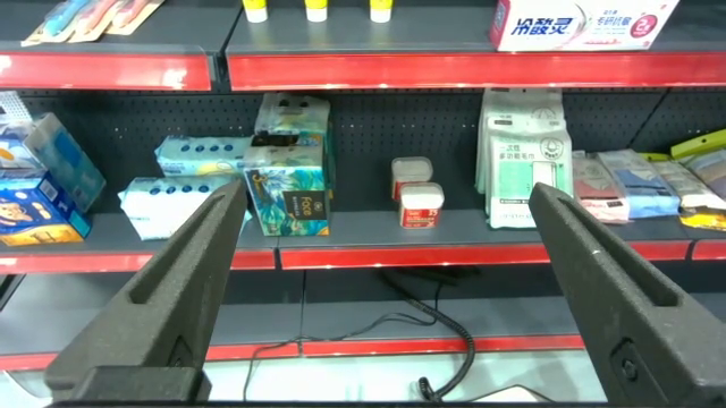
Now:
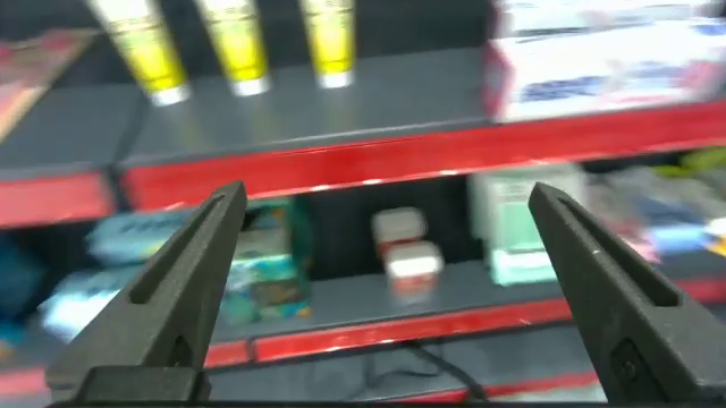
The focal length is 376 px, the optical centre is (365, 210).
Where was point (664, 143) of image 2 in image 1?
[619, 79]
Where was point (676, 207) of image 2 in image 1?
[652, 183]
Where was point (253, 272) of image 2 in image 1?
[292, 179]
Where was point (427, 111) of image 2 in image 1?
[446, 40]
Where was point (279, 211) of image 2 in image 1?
[317, 136]
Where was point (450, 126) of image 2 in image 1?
[462, 49]
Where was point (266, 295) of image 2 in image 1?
[297, 206]
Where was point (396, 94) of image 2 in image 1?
[424, 29]
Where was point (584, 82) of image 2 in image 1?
[558, 21]
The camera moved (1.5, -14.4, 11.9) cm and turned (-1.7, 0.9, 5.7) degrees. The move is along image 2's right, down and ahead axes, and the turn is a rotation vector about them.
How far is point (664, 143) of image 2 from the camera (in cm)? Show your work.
In image 1: (619, 79)
Lens distortion: small
Corrected for the turn = (619, 79) rotated by (1.7, -0.9, -5.7) degrees = (599, 43)
Shift in y = 43 − 143 = -100 px
Pixels from centre = 43 − 210 = -167 px
Depth = (focal length × move down − pixels from centre × move ahead) / shift = (376 × (-14.4) − (-167) × 11.9) / (-100) = (-5414.4 − (-1987.3)) / (-100) = -3427.1 / (-100) = 34.3 cm
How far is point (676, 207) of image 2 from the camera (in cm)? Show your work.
In image 1: (652, 183)
Lens distortion: small
Corrected for the turn = (652, 183) rotated by (1.7, -0.9, -5.7) degrees = (639, 144)
Shift in y = 144 − 207 = -63 px
Pixels from centre = 144 − 210 = -66 px
Depth = (focal length × move down − pixels from centre × move ahead) / shift = (376 × (-14.4) − (-66) × 11.9) / (-63) = (-5414.4 − (-785.4)) / (-63) = -4629 / (-63) = 73.5 cm
